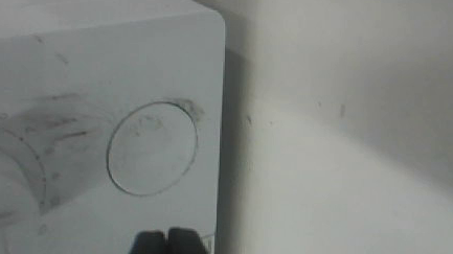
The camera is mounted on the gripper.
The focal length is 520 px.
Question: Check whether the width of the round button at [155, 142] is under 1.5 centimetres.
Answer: no

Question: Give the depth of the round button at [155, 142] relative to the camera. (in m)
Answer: I'd estimate 0.181 metres.

